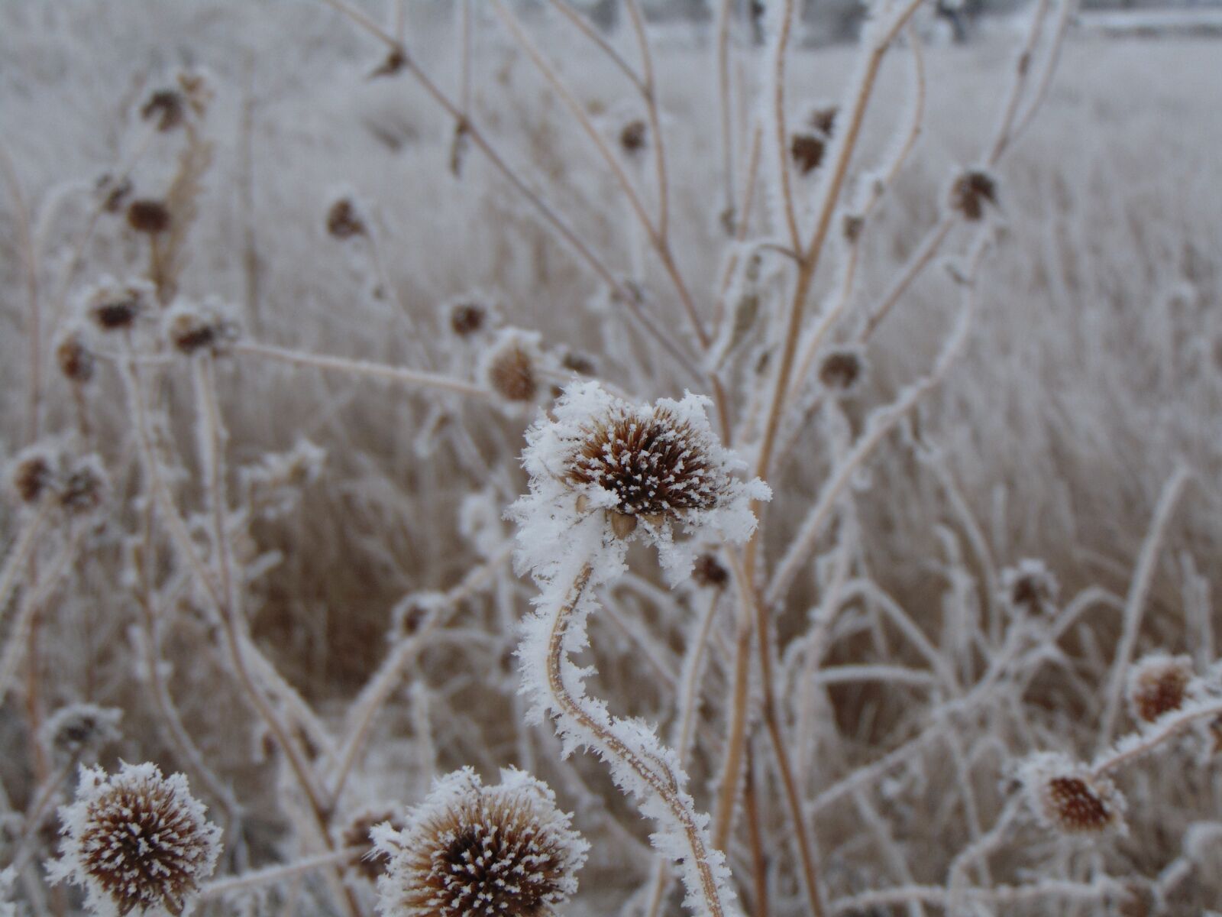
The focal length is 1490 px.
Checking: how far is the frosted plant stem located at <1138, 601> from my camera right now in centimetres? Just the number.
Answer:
38.6
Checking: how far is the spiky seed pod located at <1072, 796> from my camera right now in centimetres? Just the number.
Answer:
25.2
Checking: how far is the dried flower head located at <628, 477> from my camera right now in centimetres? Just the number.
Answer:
19.2
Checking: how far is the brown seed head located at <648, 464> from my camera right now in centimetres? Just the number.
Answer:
19.3
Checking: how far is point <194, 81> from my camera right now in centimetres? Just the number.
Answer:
41.0
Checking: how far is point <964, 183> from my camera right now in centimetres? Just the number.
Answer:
35.2
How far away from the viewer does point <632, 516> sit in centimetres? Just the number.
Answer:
19.2
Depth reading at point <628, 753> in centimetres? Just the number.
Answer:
18.6
